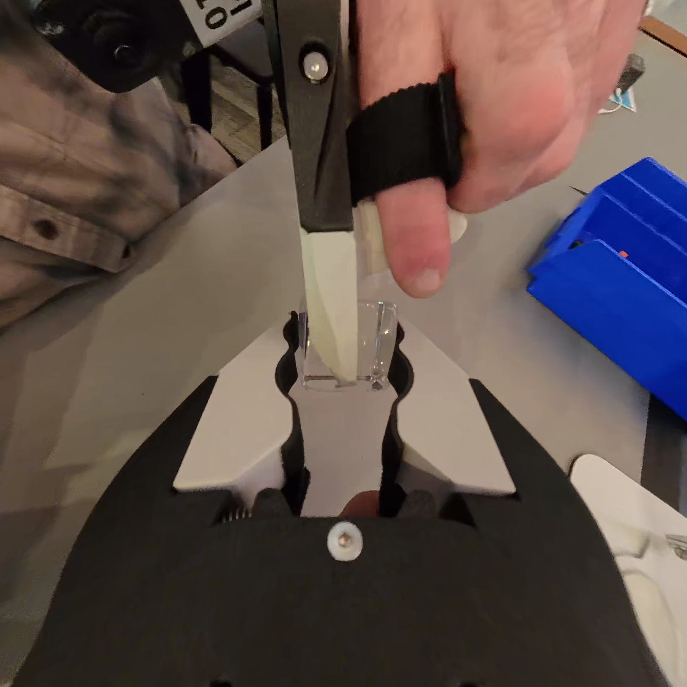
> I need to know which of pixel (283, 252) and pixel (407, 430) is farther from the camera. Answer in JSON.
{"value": "pixel (283, 252)"}
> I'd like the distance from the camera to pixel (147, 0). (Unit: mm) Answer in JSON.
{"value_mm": 97}
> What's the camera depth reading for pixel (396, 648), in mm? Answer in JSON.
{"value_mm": 39}
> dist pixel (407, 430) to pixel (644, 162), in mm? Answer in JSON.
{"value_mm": 531}
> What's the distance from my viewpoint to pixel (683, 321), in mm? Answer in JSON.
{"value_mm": 276}
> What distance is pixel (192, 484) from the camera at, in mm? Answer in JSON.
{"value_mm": 62}
